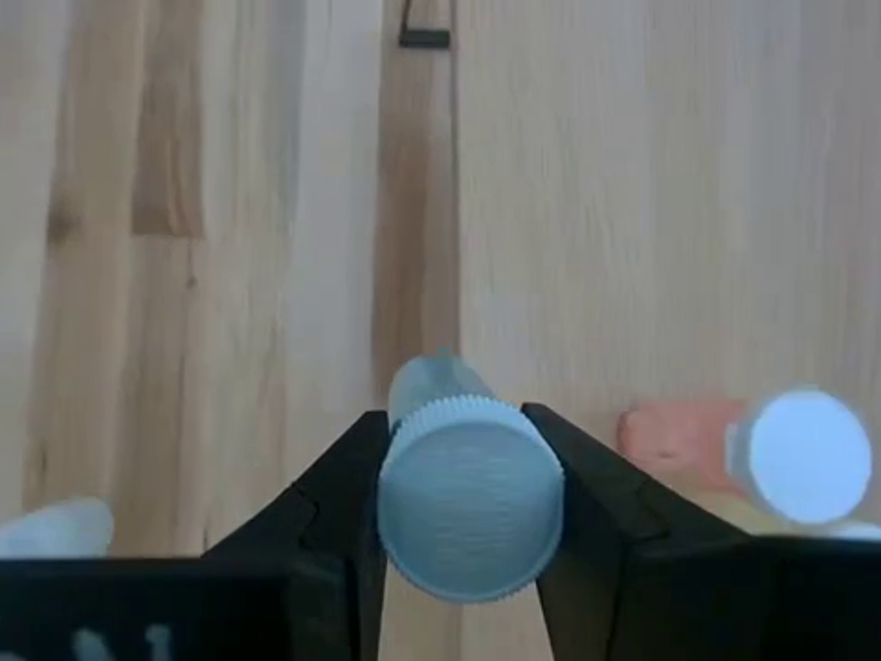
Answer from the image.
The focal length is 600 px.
1. Set the gripper width for the white cap: how wide is it? Give it in cm.
around 2.8 cm
2. What is the depth value of the tiny pale-capped bottle? Give it in cm.
around 7.9 cm
3. Compute the norm of the vector from the tiny pale-capped bottle located at (468, 496) to the white cap located at (746, 450). Give it in cm.
around 7.4 cm
4. How far from the camera would you say the white cap is? Give it in cm.
around 11.9 cm
